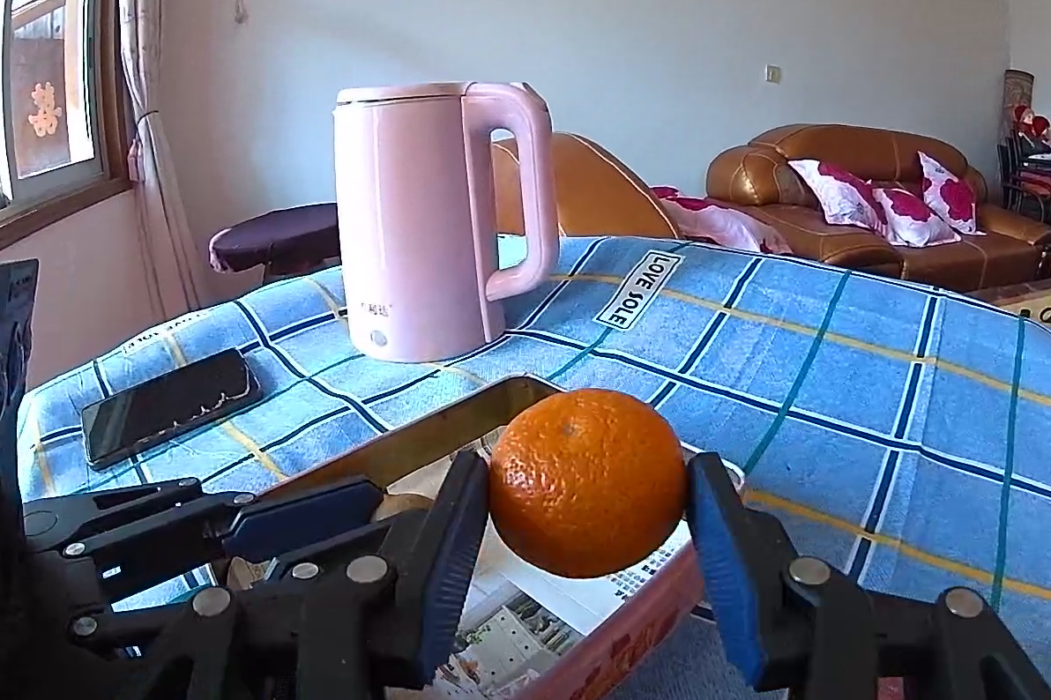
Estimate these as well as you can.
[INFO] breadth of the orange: 4 cm
